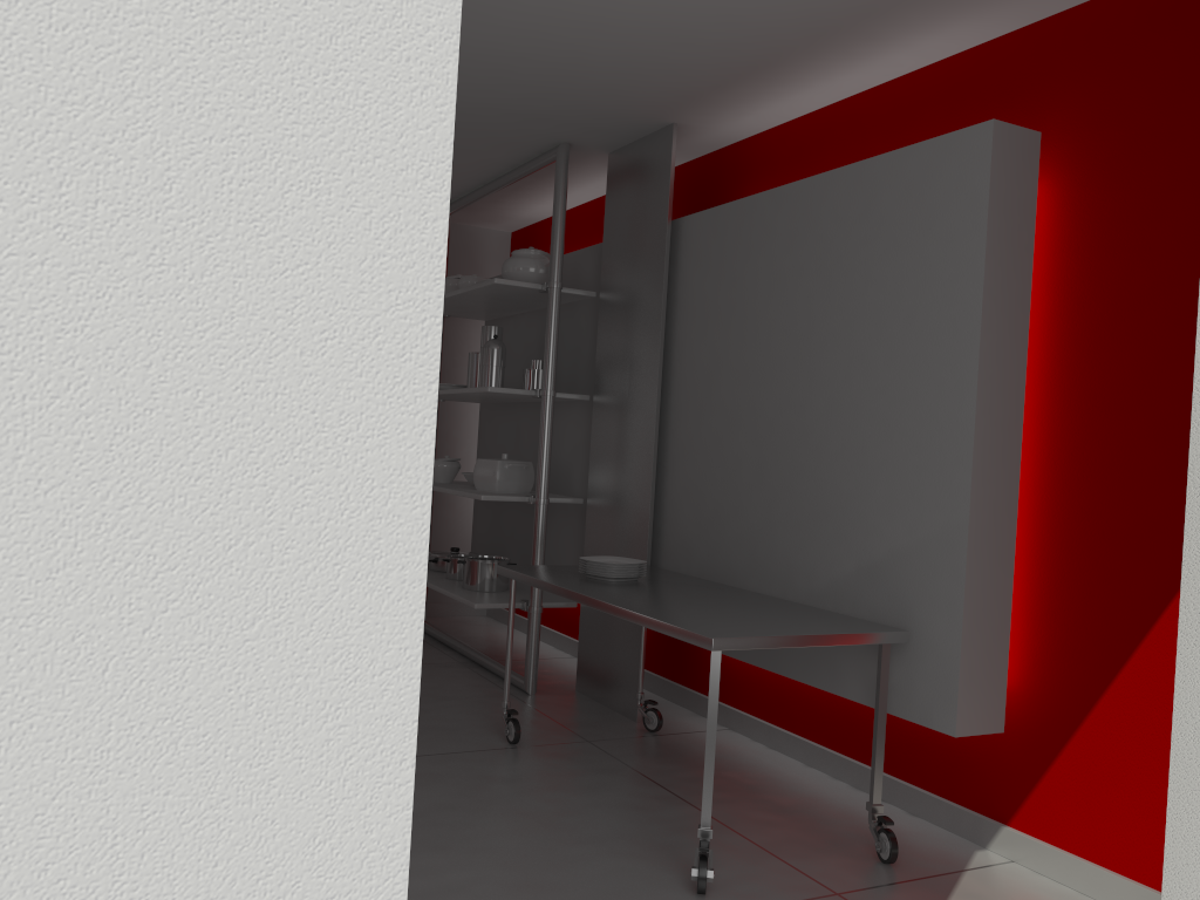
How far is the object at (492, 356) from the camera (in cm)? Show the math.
Endpoints: (493, 324), (489, 387)
Physical size ≈ 32.0 cm
Size in pixels = √((493 − 489)² + (387 − 324)²) = 63 px
Focal length ≈ 1040 px
Distance = focal length × physical size ÷ size in pixels = 1040 × 32.0 ÷ 63 = 528.3 cm
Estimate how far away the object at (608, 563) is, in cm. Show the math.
Endpoints: (578, 564), (645, 564)
Physical size ≈ 25.7 cm
Size in pixels = 645 − 578 = 67 px
Distance = focal length × physical size ÷ size in pixels = 1040 × 25.7 ÷ 67 = 398.9 cm
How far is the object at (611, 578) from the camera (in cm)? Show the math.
Endpoints: (580, 574), (642, 579)
Physical size ≈ 23.8 cm
Size in pixels = √((642 − 580)² + (579 − 574)²) = 62 px
Distance = focal length × physical size ÷ size in pixels = 1040 × 23.8 ÷ 62 = 399.2 cm
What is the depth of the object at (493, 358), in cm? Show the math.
Endpoints: (494, 334), (491, 387)
Physical size ≈ 26.4 cm
Size in pixels = √((494 − 491)² + (387 − 334)²) = 53 px
Distance = focal length × physical size ÷ size in pixels = 1040 × 26.4 ÷ 53 = 518.0 cm
